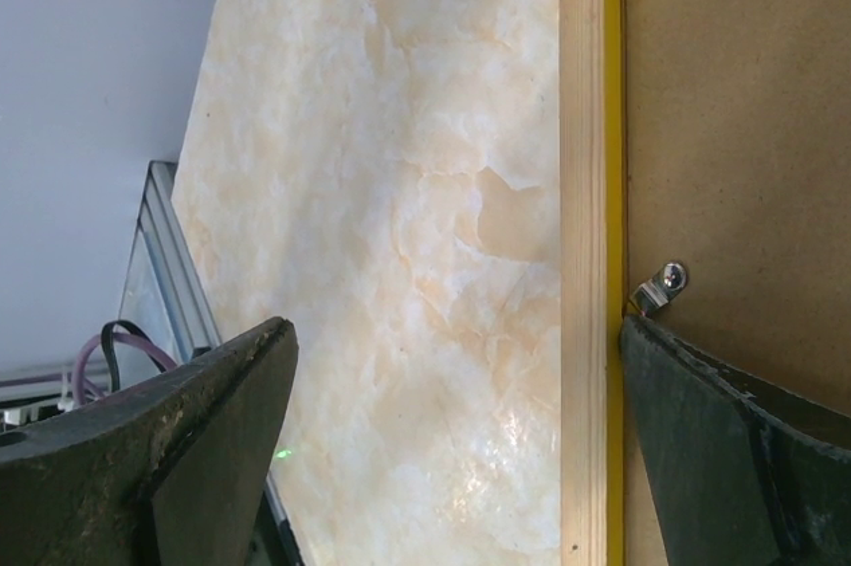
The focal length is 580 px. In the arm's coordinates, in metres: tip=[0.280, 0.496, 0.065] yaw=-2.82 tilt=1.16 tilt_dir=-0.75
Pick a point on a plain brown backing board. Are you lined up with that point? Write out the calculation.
Plain brown backing board: pixel (835, 48)
Spot straight below the gripper: (570, 321)
Offset right in the picture ≈ 0.079 m
Offset up in the picture ≈ 0.060 m
Picture right, in the arm's axes = (cos(yaw), sin(yaw)) = (cos(-2.82), sin(-2.82)) = (-0.949, -0.316)
Picture up, in the arm's axes = (-sin(yaw), cos(yaw)) = (0.316, -0.949)
Move = offset right × picture right + offset up × picture up = 0.079 × (-0.949, -0.316) + 0.060 × (0.316, -0.949) = (-0.056, -0.082) m
New position = tip + move = (0.280, 0.496) + (-0.056, -0.082) = (0.224, 0.414) m
Distance to move = √((-0.056)² + (-0.082)²) = 0.099 m
Lined up (within 0.02 m)? 0.099 ≥ 0.02, so no
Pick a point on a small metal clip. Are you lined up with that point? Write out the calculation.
Small metal clip: pixel (657, 291)
Spot straight below the gripper: (570, 321)
Offset right in the picture ≈ 0.036 m
Offset up in the picture ≈ 0.010 m
Picture right, in the arm's axes = (cos(yaw), sin(yaw)) = (cos(-2.82), sin(-2.82)) = (-0.949, -0.316)
Picture up, in the arm's axes = (-sin(yaw), cos(yaw)) = (0.316, -0.949)
Move = offset right × picture right + offset up × picture up = 0.036 × (-0.949, -0.316) + 0.010 × (0.316, -0.949) = (-0.031, -0.021) m
New position = tip + move = (0.280, 0.496) + (-0.031, -0.021) = (0.249, 0.475) m
Distance to move = √((-0.031)² + (-0.021)²) = 0.037 m
Lined up (within 0.02 m)? 0.037 ≥ 0.02, so no
